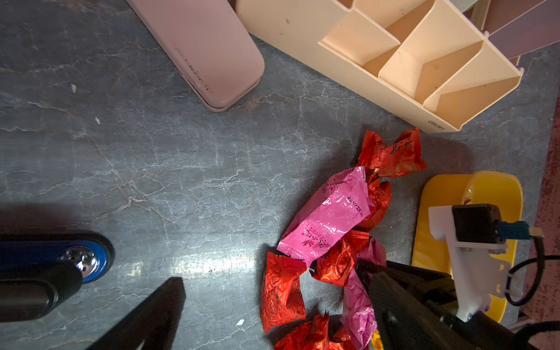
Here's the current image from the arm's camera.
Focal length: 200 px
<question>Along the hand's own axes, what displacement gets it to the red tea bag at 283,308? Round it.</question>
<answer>Right 1 cm, then down 13 cm, then forward 7 cm.</answer>
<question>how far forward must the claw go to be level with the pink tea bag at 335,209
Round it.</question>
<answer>Roughly 11 cm.</answer>
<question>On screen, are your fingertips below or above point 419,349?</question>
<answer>Above.</answer>
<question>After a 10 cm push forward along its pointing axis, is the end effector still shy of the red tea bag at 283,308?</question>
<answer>No.</answer>
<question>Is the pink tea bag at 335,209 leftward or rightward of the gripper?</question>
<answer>Right.</answer>
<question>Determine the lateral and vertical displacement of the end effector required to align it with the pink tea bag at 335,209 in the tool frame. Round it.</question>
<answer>Right 6 cm, then down 4 cm.</answer>
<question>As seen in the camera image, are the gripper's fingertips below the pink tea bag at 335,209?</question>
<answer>Yes.</answer>
